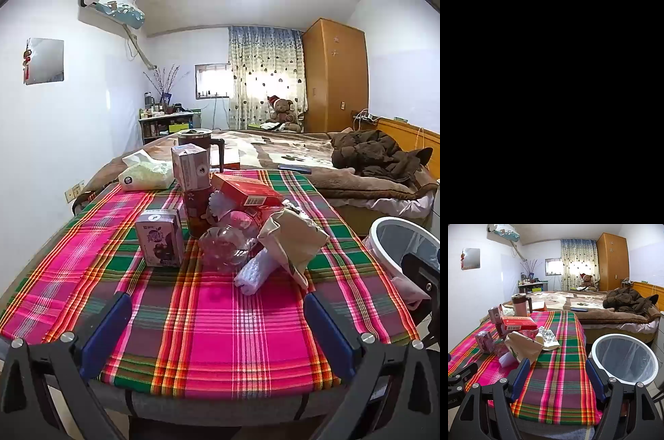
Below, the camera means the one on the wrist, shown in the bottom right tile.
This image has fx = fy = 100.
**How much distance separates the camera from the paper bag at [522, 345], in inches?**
9

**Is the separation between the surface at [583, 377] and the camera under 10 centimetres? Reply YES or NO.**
NO

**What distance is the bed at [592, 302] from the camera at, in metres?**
1.17

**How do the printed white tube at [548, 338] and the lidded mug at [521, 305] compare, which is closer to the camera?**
printed white tube

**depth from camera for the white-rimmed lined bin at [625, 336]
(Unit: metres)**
0.33

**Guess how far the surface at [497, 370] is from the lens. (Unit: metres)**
0.23

